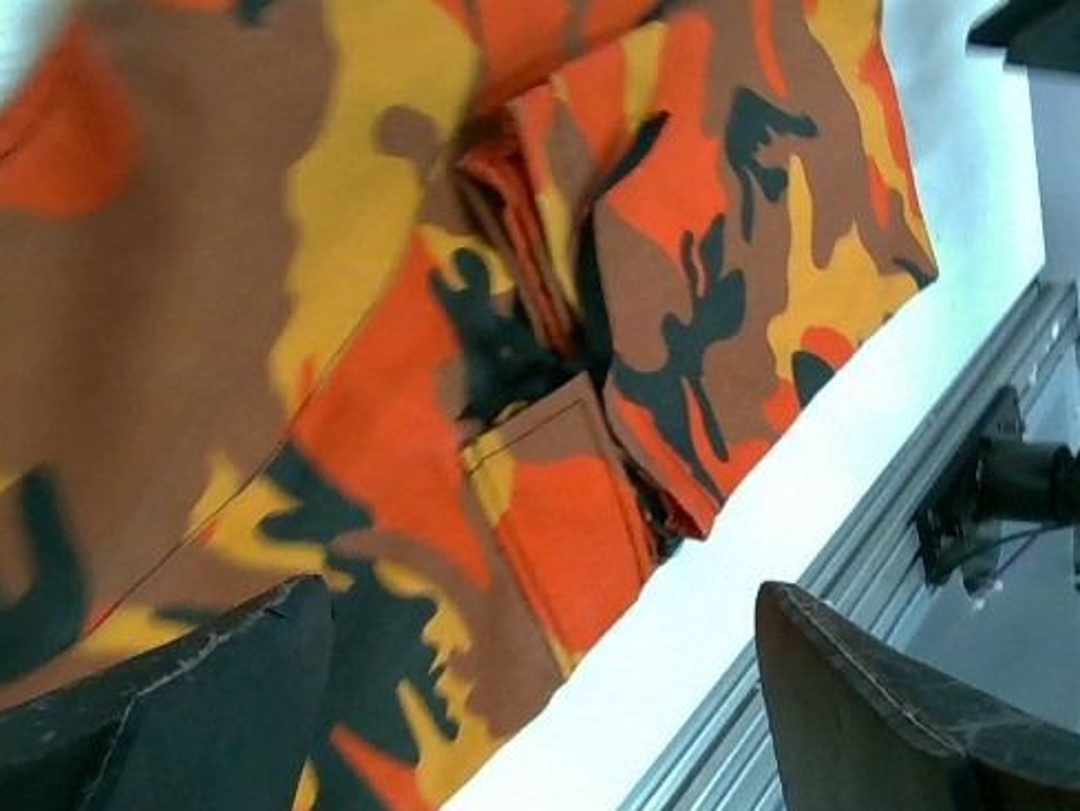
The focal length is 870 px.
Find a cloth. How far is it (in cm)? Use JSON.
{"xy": [422, 286], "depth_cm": 28.0}
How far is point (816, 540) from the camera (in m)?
0.51
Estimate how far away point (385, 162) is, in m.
0.25
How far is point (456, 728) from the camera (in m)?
0.30
